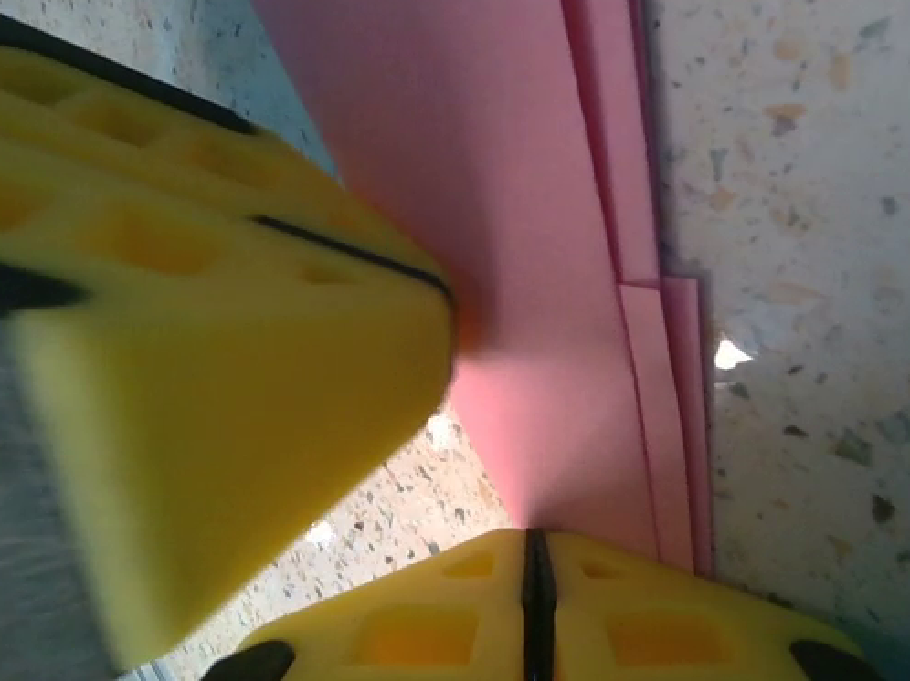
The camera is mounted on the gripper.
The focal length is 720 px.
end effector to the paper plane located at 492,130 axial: 0.5in
